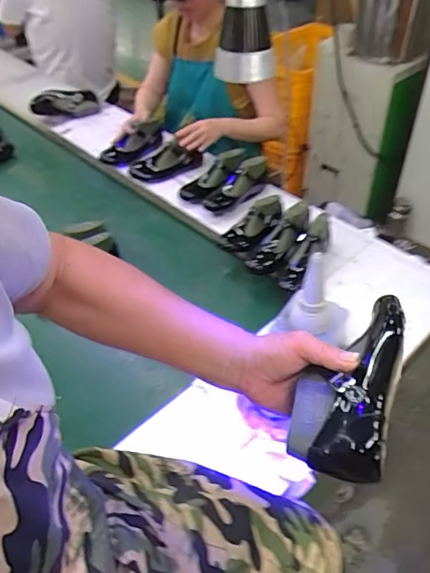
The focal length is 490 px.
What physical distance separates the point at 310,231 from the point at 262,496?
1.964ft

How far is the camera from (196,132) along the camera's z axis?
1.386 meters

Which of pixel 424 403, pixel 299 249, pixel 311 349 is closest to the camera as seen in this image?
pixel 311 349

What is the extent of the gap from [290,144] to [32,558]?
221.6 cm

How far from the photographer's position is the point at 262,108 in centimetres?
155.1

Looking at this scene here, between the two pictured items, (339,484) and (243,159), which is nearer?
(243,159)

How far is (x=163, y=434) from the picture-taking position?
897mm

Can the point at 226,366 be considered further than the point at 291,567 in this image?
No

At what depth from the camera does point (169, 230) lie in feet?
4.332

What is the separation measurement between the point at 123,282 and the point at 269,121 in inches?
45.35

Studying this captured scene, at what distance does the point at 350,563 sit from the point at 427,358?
77.1 centimetres

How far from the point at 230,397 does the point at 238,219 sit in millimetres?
500

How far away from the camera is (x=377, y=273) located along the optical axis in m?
1.076

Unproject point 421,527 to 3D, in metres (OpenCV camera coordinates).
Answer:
(0.593, 0.692, 1.399)

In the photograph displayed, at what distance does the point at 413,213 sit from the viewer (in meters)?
1.972

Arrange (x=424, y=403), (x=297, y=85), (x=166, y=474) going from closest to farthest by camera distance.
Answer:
(x=166, y=474) → (x=424, y=403) → (x=297, y=85)

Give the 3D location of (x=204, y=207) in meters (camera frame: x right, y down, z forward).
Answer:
(-0.026, -0.203, 1.273)

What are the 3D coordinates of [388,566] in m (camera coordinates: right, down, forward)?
(0.476, 0.767, 1.337)

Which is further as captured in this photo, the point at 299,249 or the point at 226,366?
the point at 299,249

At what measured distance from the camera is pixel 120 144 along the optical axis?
1.470 metres

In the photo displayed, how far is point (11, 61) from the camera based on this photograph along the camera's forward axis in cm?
222.5

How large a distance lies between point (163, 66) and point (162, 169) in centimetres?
49.7

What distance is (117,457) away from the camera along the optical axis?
0.651 metres
